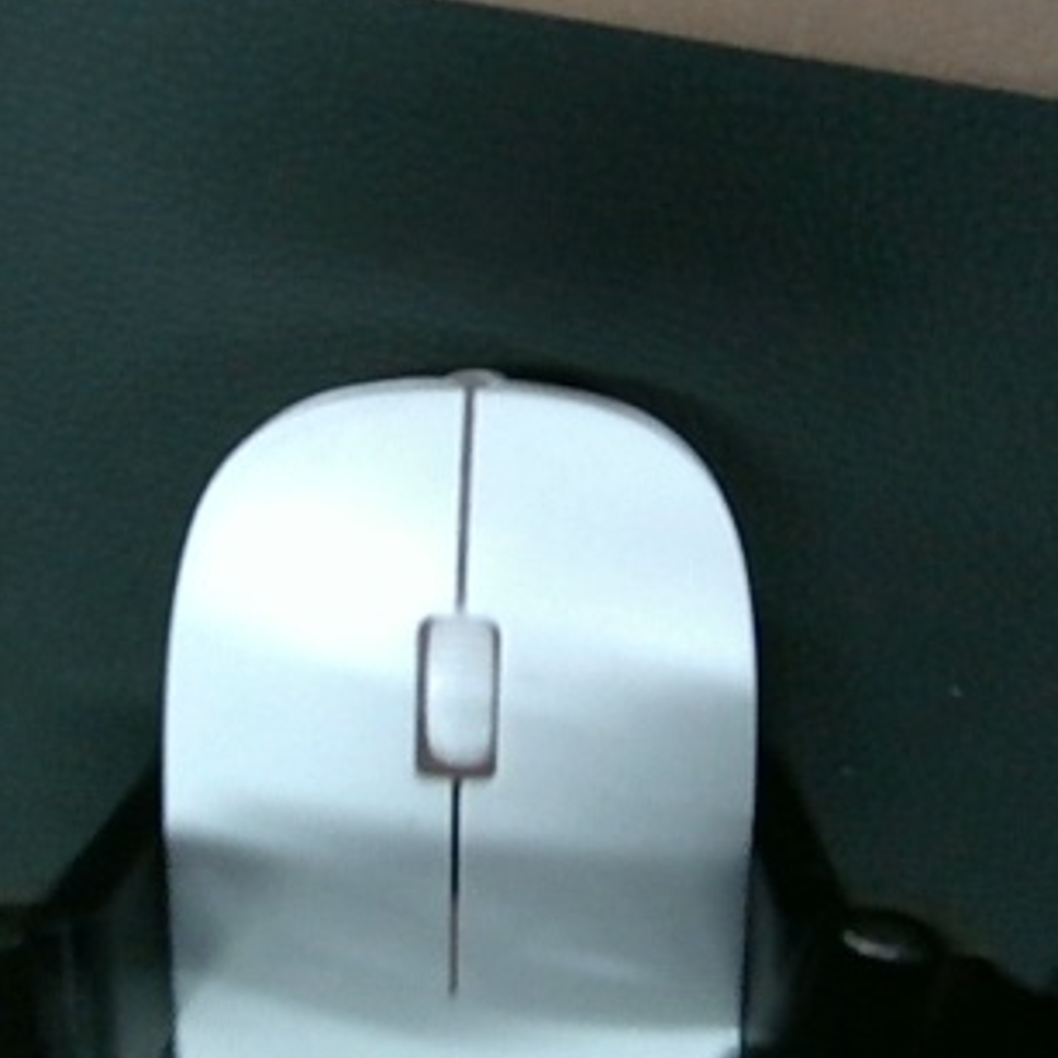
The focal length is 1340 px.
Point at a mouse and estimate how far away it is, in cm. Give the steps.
Location: (460, 639)
Edges: (163, 768), (753, 768)
Span in pixels = 753 - 163 = 590 px
True span ≈ 5.8 cm
Depth = focal length * true span / span in pixels = 1340 * 5.8 / 590 = 13.2 cm
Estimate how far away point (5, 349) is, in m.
0.147
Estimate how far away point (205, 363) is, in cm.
14.6
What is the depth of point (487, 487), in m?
0.132
